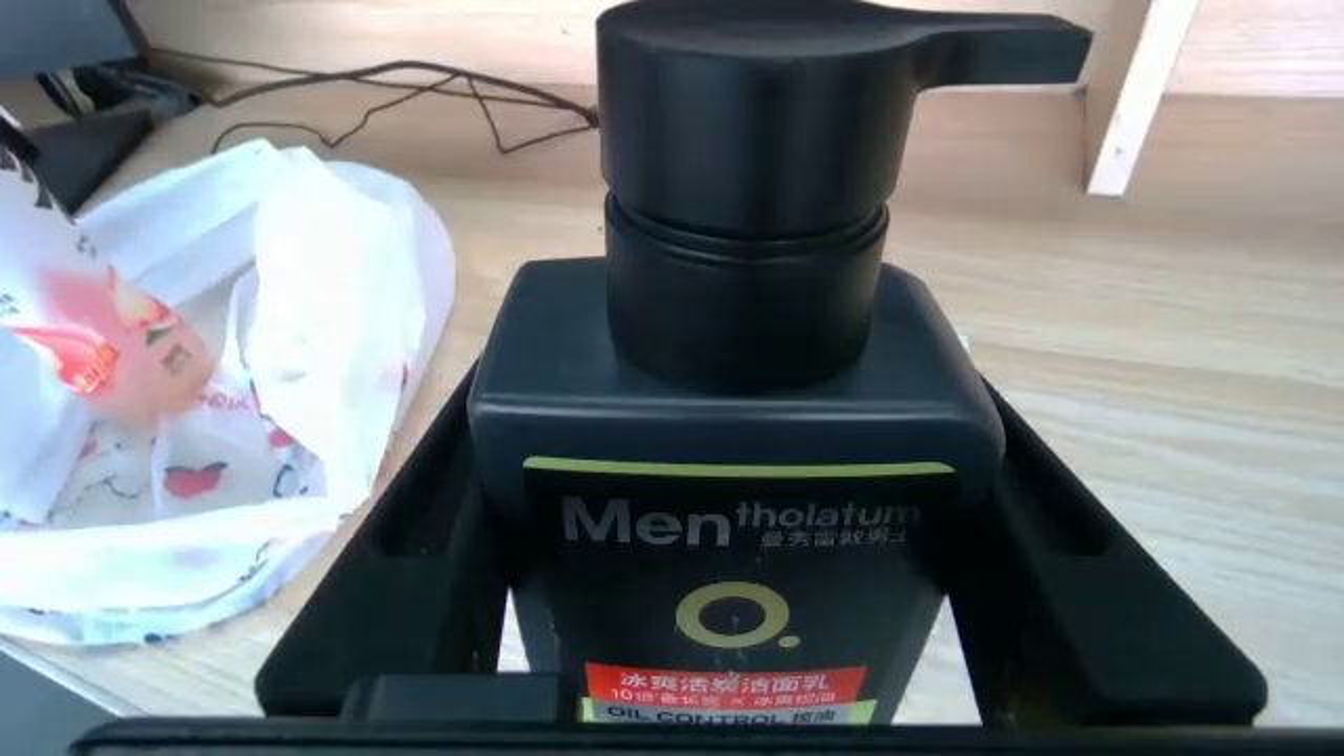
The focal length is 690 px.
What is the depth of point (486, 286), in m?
0.414
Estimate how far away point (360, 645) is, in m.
0.069
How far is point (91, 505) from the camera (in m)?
0.357
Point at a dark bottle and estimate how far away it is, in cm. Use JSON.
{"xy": [740, 431], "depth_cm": 8.2}
